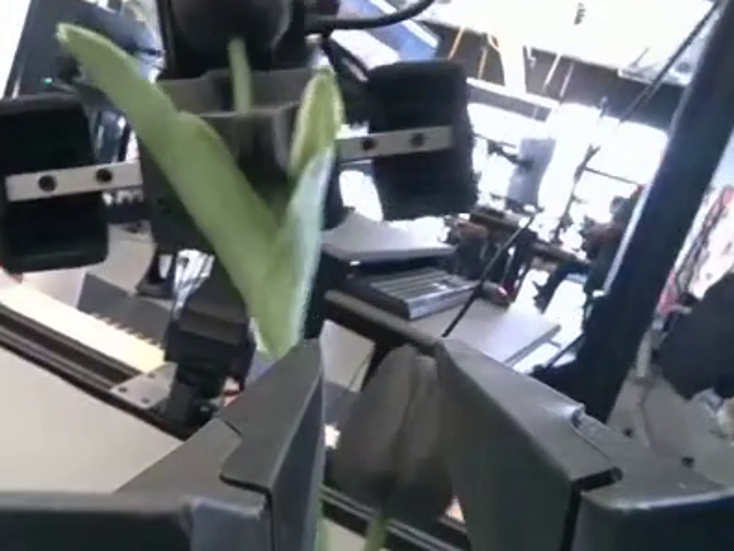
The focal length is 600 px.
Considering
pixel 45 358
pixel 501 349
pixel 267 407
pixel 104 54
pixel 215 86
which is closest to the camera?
pixel 267 407

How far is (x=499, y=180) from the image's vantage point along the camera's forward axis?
3.525m

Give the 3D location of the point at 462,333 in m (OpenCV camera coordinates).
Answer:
(0.185, 0.113, 1.202)

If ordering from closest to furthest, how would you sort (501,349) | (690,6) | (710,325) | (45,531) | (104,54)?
(45,531) < (104,54) < (501,349) < (710,325) < (690,6)

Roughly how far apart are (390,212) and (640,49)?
461.6cm

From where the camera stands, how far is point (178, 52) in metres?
0.221

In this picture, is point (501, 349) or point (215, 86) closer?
point (215, 86)

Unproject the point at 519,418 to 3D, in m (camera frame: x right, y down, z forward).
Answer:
(0.018, 0.017, 0.074)

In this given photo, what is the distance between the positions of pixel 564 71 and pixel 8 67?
4.647 metres

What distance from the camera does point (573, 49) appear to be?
14.265 ft

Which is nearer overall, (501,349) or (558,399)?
(558,399)

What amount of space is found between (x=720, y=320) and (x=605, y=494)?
3.679 meters

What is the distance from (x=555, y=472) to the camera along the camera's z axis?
0.208 ft

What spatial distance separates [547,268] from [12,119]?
133.39 inches

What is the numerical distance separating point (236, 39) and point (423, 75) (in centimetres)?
7.7

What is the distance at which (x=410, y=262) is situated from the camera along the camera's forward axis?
1436 millimetres

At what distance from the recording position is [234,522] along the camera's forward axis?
0.049 m

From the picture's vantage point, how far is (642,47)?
418.8 centimetres

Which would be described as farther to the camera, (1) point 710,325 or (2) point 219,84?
(1) point 710,325

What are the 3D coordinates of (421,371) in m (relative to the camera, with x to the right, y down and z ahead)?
(0.015, 0.026, 0.167)

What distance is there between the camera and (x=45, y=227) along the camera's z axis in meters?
0.221

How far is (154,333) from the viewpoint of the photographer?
2.909m

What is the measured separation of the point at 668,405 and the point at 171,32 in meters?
4.017
